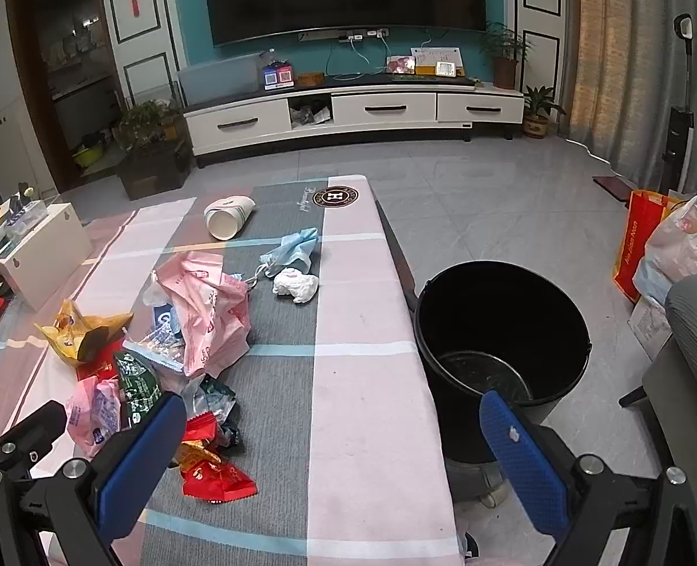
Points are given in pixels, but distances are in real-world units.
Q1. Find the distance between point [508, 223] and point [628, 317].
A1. about 60.1 cm

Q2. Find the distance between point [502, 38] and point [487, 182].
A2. about 116.1 cm

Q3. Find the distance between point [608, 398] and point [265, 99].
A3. about 198.3 cm

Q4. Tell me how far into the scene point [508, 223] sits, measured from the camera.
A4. about 128.8 cm

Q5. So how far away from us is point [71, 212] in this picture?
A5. about 50.6 cm

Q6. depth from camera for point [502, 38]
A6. about 170.8 cm

